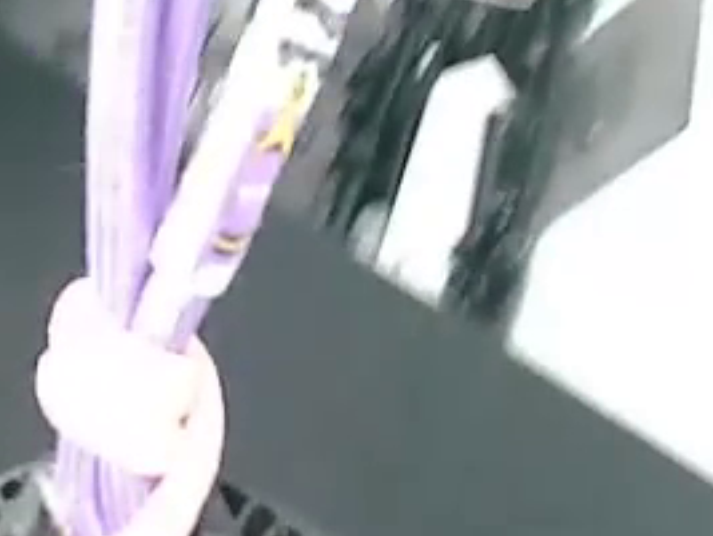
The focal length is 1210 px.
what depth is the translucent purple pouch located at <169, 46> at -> The depth is 10.3 cm.
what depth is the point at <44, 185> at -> The depth is 39.4 cm.
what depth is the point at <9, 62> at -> The depth is 40.6 cm.
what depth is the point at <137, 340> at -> The depth is 11.1 cm.
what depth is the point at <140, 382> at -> The depth is 11.1 cm.
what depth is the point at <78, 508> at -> The depth is 11.6 cm.
